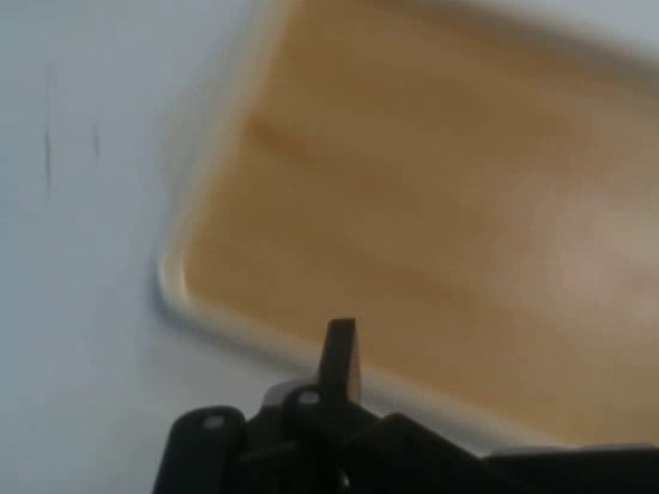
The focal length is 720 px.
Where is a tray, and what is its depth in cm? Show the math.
Location: (479, 248)
Edges: (429, 408), (559, 33)
Apparent size = sqrt((559 - 429)^2 + (408 - 33)^2) = 397 px
Physical size: about 20.1 cm
Depth = focal length * physical size / apparent size = 720 * 20.1 / 397 = 36.5 cm
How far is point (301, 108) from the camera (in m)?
0.369
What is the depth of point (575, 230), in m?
0.354
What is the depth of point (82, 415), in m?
0.332
